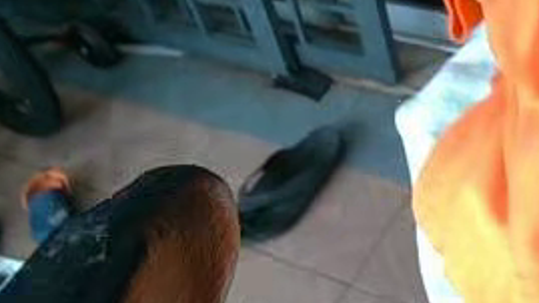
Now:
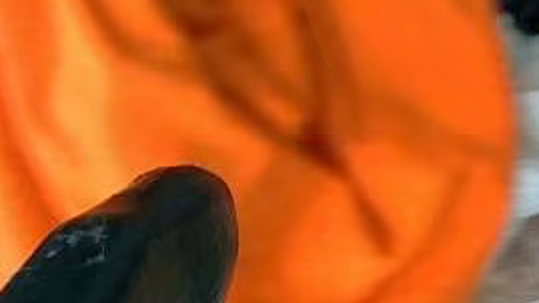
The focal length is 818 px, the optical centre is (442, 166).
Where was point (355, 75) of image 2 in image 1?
out of view
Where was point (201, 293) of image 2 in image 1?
on the gripper
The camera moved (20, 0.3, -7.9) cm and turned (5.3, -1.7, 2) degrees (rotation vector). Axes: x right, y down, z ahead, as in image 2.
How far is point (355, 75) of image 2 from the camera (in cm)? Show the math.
In image 1: out of view, so can't triangulate
Depth by eye ≈ 26.8 cm
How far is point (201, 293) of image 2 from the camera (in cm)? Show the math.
In image 1: it moves with the camera, so can't triangulate
Depth by eye ≈ 9.5 cm
